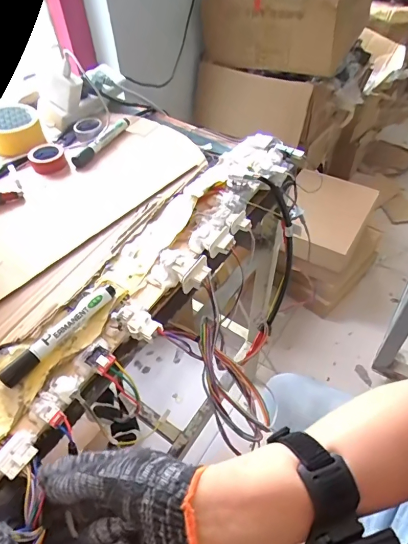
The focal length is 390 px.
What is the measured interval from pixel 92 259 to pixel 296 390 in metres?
0.44

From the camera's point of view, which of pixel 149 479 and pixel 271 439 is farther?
pixel 271 439

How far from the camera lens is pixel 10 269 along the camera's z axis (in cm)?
44.9

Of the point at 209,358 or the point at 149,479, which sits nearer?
the point at 149,479

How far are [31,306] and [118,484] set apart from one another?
22.7 centimetres

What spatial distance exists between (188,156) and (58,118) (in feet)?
0.79

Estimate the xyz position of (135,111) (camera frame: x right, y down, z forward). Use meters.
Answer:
(-0.124, -0.292, 0.709)

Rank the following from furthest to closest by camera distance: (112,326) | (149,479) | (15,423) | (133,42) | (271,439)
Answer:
1. (133,42)
2. (112,326)
3. (15,423)
4. (271,439)
5. (149,479)

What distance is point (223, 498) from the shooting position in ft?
0.81

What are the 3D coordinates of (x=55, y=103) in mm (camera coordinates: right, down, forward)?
(-239, -271, 628)

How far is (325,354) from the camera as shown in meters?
1.26

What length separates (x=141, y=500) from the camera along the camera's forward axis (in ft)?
0.82

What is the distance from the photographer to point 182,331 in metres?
0.54

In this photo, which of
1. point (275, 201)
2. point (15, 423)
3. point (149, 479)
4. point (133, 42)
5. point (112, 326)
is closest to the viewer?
point (149, 479)

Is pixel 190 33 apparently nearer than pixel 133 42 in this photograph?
Yes

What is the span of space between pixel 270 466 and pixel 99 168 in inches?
18.37

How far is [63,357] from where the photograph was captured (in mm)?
372

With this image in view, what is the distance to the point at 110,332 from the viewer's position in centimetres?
39.5

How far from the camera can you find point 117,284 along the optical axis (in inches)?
16.90

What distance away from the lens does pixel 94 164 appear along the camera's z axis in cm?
58.1

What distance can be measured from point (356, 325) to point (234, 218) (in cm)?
93.8

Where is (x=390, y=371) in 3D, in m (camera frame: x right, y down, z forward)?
(0.501, 0.267, 1.047)

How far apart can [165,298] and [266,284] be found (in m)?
0.38
